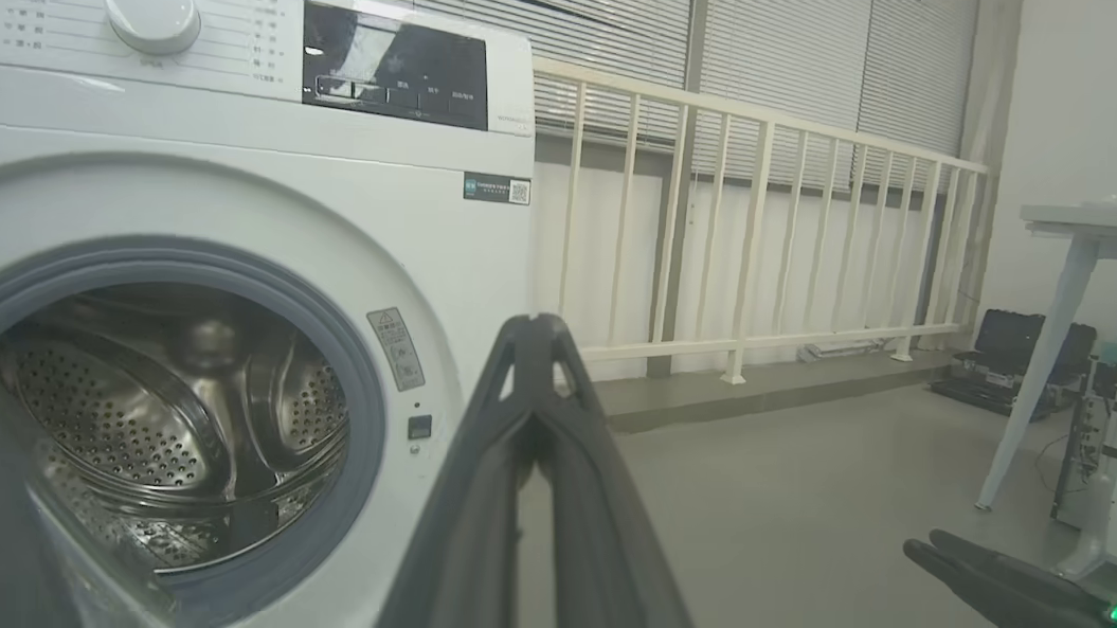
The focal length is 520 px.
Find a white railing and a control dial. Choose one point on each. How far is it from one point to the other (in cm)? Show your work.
White railing: pixel (870, 165), depth ≈ 200.2 cm
Control dial: pixel (150, 4), depth ≈ 33.4 cm
Gap across the image ≈ 151.6 cm
Depth gap = 200.2 - 33.4 = 166.8 cm
Straight-line distance = √(gap across the image² + depth gap²) = √(151.6² + 166.8²) = 225.4 cm
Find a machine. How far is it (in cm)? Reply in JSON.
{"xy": [202, 149], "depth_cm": 37.1}
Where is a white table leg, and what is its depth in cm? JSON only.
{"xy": [1082, 255], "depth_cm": 104.7}
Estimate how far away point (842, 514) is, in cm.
121.6
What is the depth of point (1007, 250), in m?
2.34
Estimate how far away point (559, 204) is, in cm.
153.7
